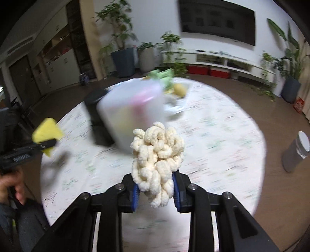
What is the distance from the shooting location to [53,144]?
0.176 metres

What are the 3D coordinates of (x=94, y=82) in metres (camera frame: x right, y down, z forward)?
(-1.294, -1.100, 2.103)

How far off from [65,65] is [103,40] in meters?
1.210

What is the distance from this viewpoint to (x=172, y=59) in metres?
1.509

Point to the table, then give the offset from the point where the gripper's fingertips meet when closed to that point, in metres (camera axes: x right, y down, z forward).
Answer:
[213, 135], offset (0.134, -0.034, 0.123)

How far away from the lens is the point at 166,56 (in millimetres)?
1484

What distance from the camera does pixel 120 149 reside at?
0.255 m

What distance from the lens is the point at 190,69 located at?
166.4 cm

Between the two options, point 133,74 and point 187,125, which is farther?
point 133,74

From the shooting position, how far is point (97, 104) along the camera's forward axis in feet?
0.666

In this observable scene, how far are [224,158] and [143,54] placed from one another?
72.78 inches

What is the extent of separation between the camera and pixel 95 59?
182.9 centimetres

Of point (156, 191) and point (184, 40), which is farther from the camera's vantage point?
point (184, 40)

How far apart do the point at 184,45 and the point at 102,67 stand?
5.418 feet

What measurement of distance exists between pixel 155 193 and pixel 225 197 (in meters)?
0.053

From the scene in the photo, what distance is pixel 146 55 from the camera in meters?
1.529

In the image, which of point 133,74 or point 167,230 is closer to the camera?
point 167,230

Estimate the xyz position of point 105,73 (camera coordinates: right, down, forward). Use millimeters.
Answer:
(-1042, -1290, 2107)
